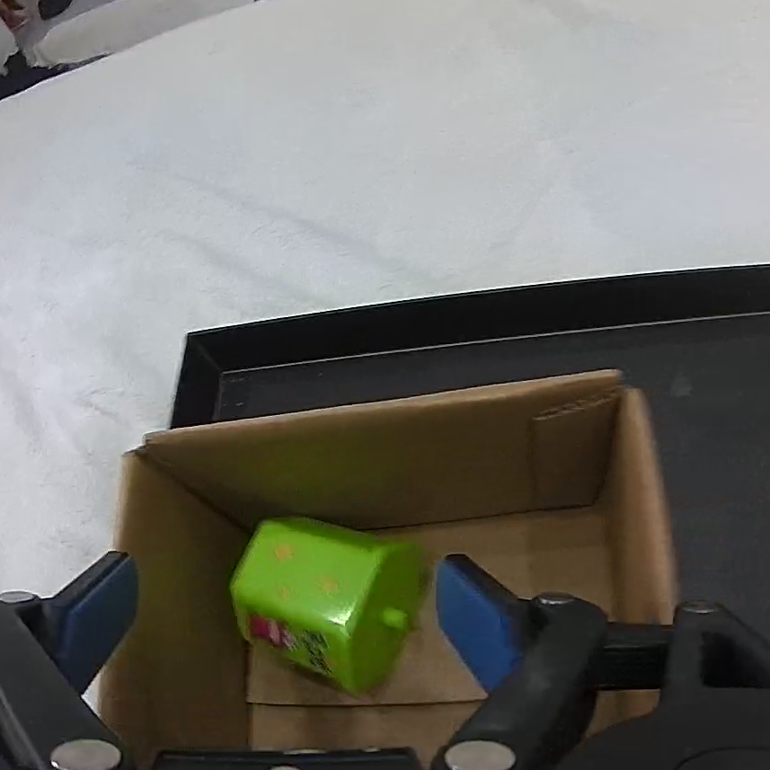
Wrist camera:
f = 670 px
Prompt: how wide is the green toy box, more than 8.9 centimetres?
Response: no

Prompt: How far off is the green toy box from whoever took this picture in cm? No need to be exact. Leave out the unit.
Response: 20

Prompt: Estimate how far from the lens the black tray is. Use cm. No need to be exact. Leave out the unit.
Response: 23

